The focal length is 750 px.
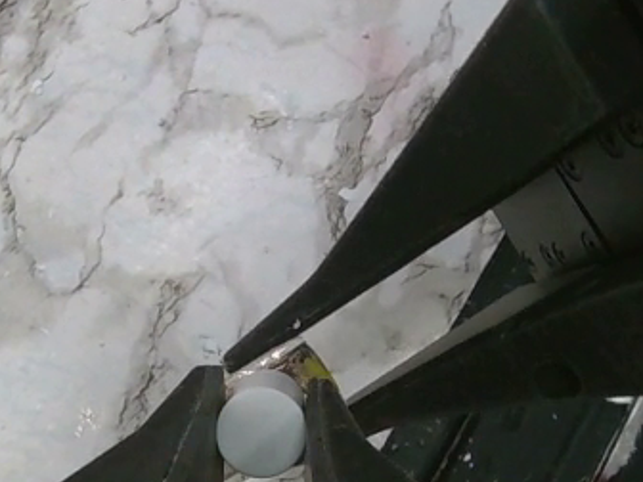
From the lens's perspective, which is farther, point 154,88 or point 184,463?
point 154,88

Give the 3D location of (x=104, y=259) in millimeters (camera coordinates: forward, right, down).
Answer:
(321, -94, 8)

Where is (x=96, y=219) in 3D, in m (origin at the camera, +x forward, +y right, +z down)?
(0.325, -0.098, -0.009)

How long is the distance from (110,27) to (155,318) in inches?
5.43

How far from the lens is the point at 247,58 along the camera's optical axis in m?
0.36

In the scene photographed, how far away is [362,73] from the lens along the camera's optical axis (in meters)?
0.37

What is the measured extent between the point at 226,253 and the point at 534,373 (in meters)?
0.21

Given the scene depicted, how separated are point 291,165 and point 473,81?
0.23 m

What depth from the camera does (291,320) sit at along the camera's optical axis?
0.17m

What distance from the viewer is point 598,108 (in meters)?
0.10

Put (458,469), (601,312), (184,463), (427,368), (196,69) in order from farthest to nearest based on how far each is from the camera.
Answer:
(196,69) → (458,469) → (427,368) → (601,312) → (184,463)

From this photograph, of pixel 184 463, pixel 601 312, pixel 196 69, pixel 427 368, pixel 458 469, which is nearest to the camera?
pixel 184 463

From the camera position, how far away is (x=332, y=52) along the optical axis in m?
0.37

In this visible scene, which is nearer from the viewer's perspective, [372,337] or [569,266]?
[569,266]

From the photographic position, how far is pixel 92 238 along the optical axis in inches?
12.70

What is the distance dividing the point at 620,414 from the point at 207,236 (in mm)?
206

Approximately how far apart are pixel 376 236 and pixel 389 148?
216mm

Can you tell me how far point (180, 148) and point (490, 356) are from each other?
23.1cm

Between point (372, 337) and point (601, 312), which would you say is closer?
point (601, 312)

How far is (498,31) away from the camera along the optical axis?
111 millimetres

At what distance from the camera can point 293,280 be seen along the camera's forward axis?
0.33 meters

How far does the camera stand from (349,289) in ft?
0.51

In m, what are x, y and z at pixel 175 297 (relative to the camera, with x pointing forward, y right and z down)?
(0.322, -0.064, 0.025)
